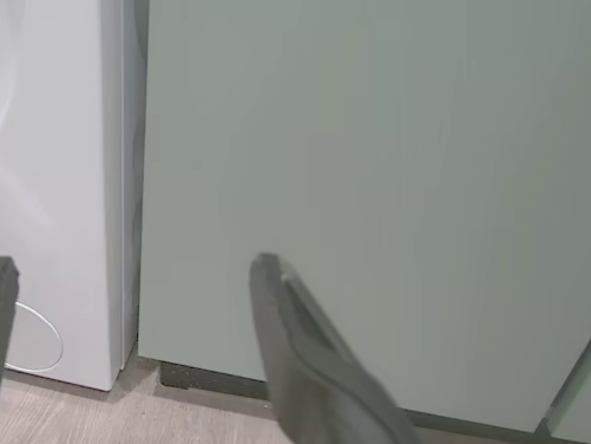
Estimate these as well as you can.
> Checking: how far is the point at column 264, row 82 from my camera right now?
48.3 centimeters
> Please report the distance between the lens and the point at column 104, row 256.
56.0 centimeters
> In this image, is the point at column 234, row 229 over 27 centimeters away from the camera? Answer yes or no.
Yes
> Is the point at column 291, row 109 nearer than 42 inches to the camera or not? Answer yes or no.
Yes
